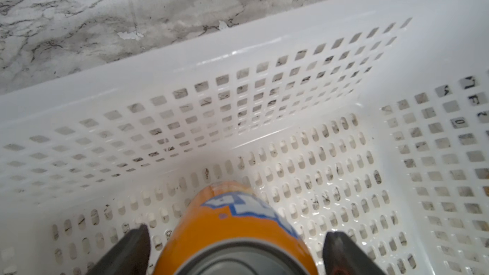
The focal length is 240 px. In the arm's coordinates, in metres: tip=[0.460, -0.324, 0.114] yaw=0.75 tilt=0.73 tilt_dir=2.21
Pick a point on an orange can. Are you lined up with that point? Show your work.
Orange can: pixel (223, 232)
Where the gripper would land if it went straight down: (235, 241)
Offset right in the image ≈ -0.005 m
Offset up in the image ≈ 0.008 m
Image right, in the arm's axes = (cos(yaw), sin(yaw)) = (cos(0.75), sin(0.75)) = (0.732, 0.682)
Image up, in the arm's axes = (-sin(yaw), cos(yaw)) = (-0.682, 0.732)
Move = offset right × image right + offset up × image up = -0.005 × (0.732, 0.682) + 0.008 × (-0.682, 0.732) = (-0.009, 0.002) m
New position = tip + move = (0.460, -0.324) + (-0.009, 0.002) = (0.451, -0.322) m
Distance to move = √((-0.009)² + 0.002²) = 0.009 m
Lined up (within 0.02 m)? 0.009 < 0.02, so yes
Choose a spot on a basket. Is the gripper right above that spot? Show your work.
Basket: pixel (223, 49)
Where the gripper would land if it went straight down: (235, 241)
Offset right in the image ≈ -0.006 m
Offset up in the image ≈ 0.074 m
Image right, in the arm's axes = (cos(yaw), sin(yaw)) = (cos(0.75), sin(0.75)) = (0.732, 0.682)
Image up, in the arm's axes = (-sin(yaw), cos(yaw)) = (-0.682, 0.732)
Move = offset right × image right + offset up × image up = -0.006 × (0.732, 0.682) + 0.074 × (-0.682, 0.732) = (-0.055, 0.050) m
New position = tip + move = (0.460, -0.324) + (-0.055, 0.050) = (0.405, -0.274) m
Distance to move = √((-0.055)² + 0.050²) = 0.074 m
Lined up (within 0.02 m)? 0.074 ≥ 0.02, so no
